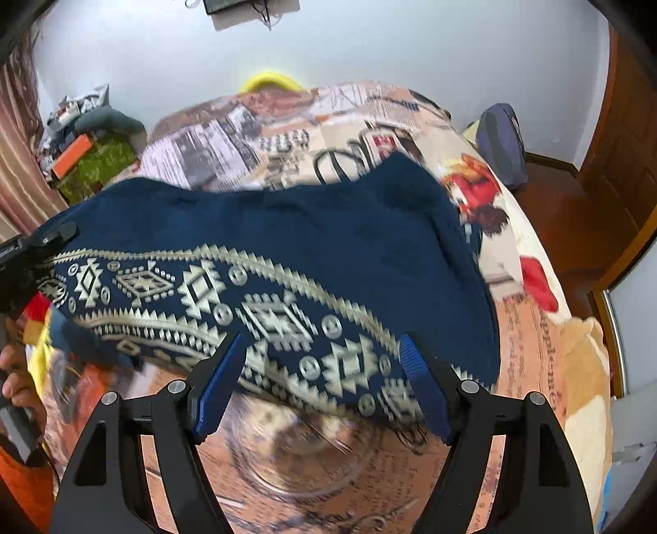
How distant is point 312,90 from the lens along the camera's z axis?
492 millimetres

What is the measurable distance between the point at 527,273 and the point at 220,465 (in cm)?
41.0

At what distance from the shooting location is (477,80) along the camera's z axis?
82.2cm

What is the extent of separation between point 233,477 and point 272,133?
1.799 feet

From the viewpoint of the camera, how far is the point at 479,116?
995 millimetres

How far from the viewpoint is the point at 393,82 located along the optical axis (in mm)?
945

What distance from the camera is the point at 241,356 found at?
10.2cm

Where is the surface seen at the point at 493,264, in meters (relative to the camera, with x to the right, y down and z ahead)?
(0.203, -0.008, 0.248)

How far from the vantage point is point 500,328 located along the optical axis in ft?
0.651

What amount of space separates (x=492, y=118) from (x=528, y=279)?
1.145 m

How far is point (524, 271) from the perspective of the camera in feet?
0.866

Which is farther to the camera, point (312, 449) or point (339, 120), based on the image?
point (339, 120)

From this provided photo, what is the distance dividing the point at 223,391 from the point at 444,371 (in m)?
0.080

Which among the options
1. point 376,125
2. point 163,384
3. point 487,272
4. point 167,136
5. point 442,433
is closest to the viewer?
point 442,433

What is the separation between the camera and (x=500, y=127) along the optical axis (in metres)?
0.855

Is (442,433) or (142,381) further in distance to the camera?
(142,381)

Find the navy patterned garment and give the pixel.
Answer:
[288, 255]

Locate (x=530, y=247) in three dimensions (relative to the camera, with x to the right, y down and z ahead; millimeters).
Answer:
(318, -37, 284)
